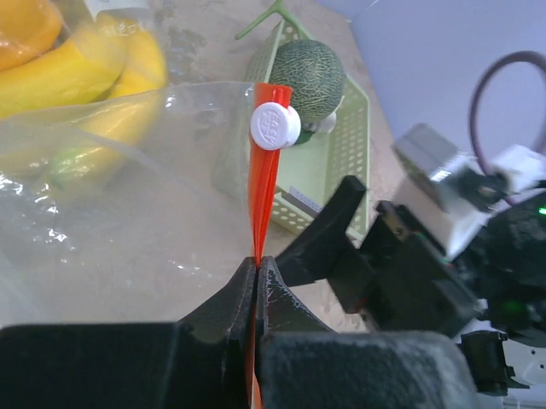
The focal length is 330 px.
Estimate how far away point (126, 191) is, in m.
0.324
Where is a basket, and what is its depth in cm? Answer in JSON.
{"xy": [313, 166], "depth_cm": 54.4}
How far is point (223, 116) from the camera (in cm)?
41.3
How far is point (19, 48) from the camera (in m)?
0.181
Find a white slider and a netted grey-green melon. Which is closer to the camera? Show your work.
White slider: pixel (275, 125), depth: about 11.6 cm
Netted grey-green melon: pixel (308, 66), depth: about 42.6 cm
Comparison: 11.6 < 42.6
Closer to the camera: white slider
